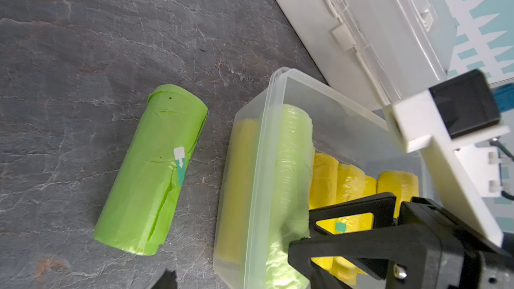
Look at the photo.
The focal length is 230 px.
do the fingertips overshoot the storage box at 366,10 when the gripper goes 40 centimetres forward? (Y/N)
Y
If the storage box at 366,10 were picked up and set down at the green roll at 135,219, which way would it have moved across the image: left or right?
Left
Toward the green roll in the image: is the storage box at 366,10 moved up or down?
Down
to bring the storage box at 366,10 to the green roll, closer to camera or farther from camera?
Closer
